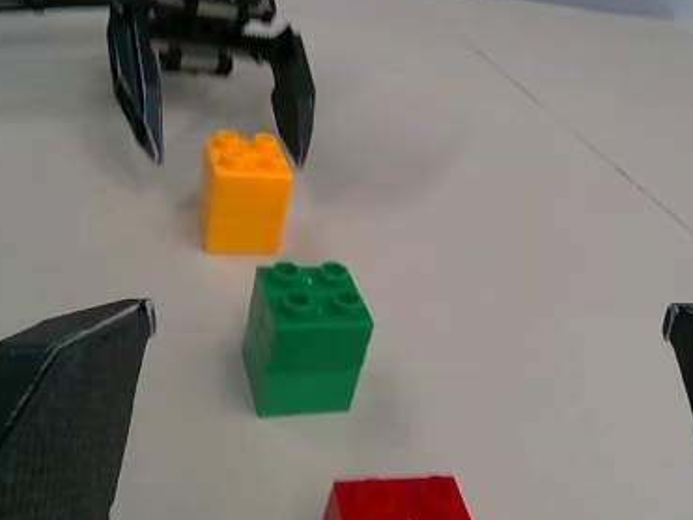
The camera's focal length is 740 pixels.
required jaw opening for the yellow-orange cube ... 3 cm
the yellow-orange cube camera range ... 28 cm
